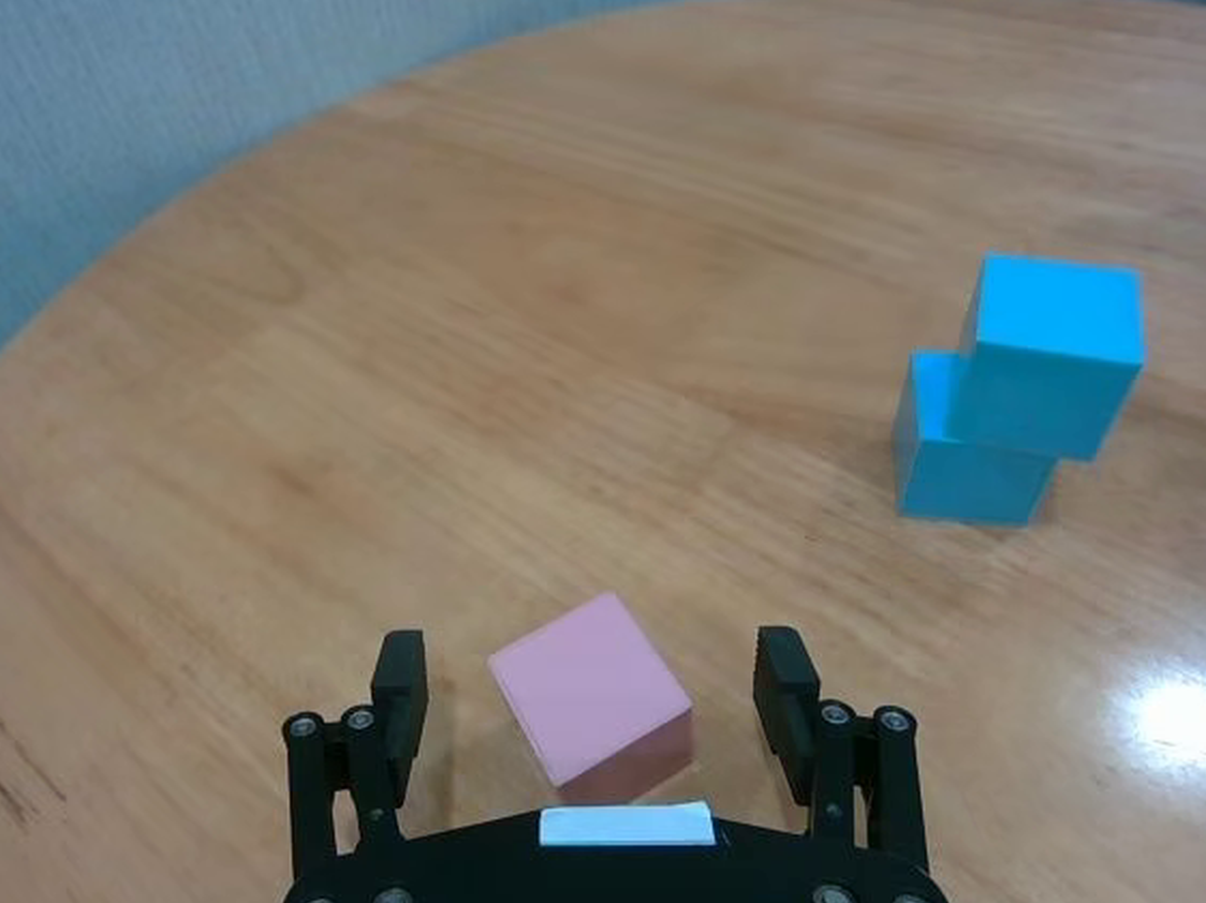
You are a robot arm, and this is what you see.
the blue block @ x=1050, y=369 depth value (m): 0.17
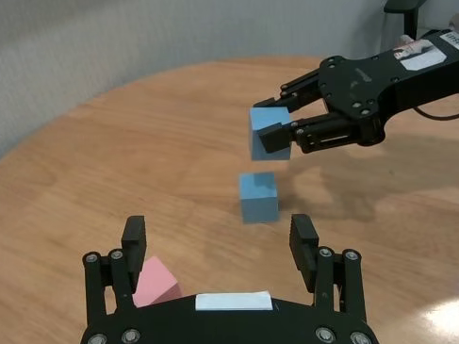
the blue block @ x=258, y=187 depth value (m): 0.31
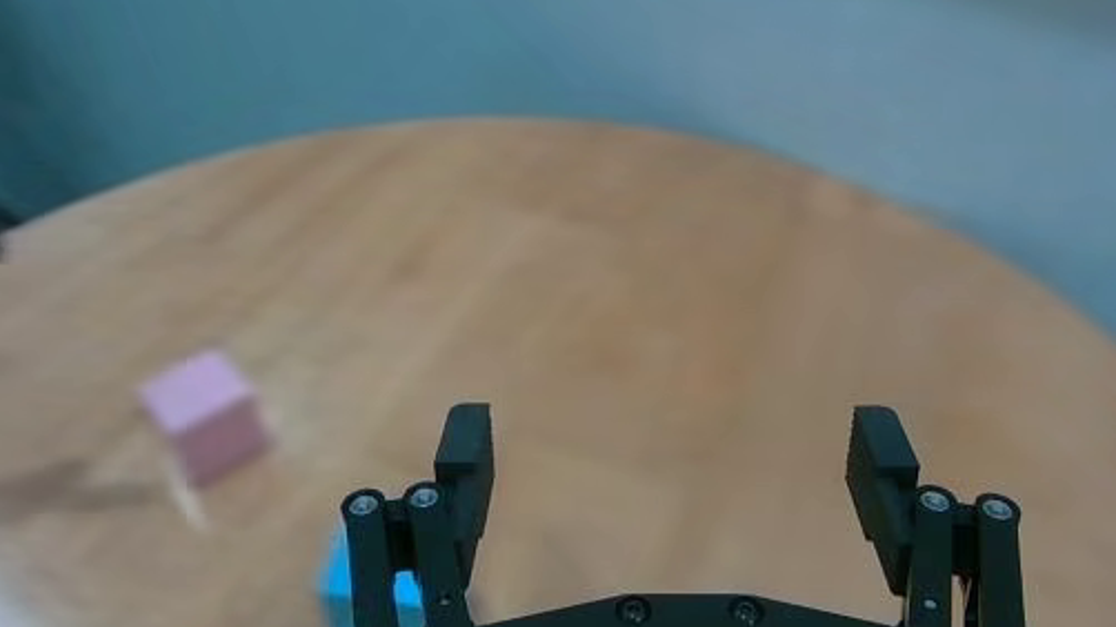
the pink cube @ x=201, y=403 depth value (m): 0.31
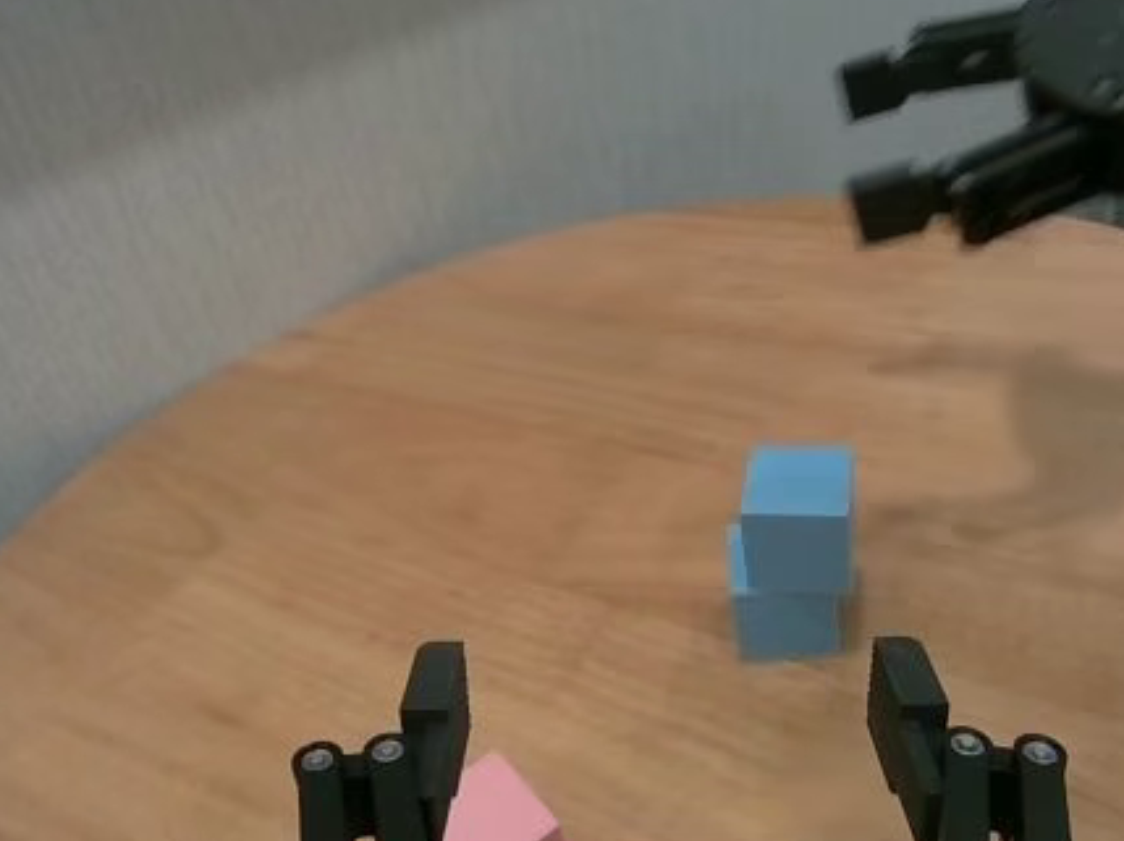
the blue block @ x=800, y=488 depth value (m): 0.29
